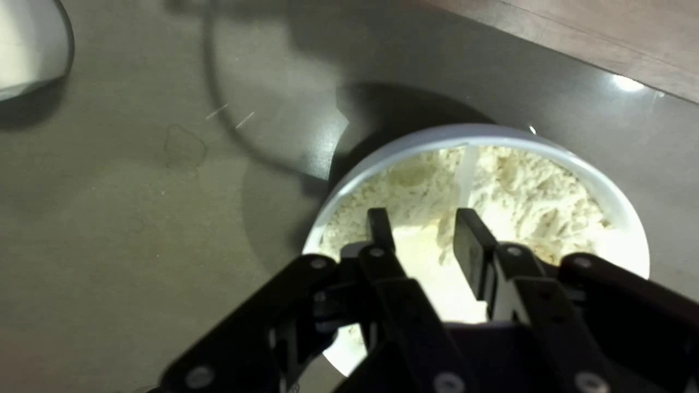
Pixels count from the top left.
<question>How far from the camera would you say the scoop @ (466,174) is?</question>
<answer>0.175 m</answer>
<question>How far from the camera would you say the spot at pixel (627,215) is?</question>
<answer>0.169 m</answer>
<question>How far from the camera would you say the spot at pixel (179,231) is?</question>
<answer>0.269 m</answer>
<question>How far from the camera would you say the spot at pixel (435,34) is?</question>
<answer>0.208 m</answer>
